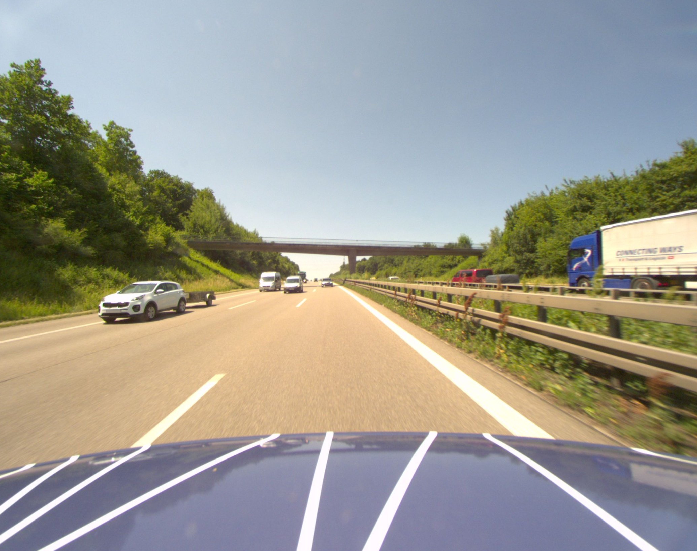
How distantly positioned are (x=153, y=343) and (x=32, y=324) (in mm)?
9044

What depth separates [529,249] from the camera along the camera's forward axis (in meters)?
41.6

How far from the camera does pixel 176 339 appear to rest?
864cm

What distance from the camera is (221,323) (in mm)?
11422

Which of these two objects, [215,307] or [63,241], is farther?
[63,241]

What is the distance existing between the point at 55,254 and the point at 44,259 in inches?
128

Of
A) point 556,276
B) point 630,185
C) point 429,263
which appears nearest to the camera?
point 630,185

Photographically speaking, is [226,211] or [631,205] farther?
[226,211]

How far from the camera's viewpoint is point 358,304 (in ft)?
57.8

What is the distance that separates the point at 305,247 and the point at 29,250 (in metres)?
37.7

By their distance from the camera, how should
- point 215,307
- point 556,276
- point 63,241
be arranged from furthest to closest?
point 556,276 > point 63,241 > point 215,307

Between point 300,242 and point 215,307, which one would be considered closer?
point 215,307

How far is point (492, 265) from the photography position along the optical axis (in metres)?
50.0

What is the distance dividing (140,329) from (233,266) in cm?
5898

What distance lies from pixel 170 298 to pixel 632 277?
23.9 meters

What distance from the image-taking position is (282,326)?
10.4 metres

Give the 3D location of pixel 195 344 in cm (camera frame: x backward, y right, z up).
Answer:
(-795, -415, -186)

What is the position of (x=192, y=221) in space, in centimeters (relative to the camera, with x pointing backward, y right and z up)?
(-6284, -3333, 1145)

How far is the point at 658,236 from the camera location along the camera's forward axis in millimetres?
16057

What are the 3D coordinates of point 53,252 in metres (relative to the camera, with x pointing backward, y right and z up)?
(-19.92, -20.54, 1.62)

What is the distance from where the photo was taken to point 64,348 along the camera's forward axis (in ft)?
25.4

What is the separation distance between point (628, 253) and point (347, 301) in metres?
15.6

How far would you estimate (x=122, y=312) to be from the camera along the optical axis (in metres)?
11.0
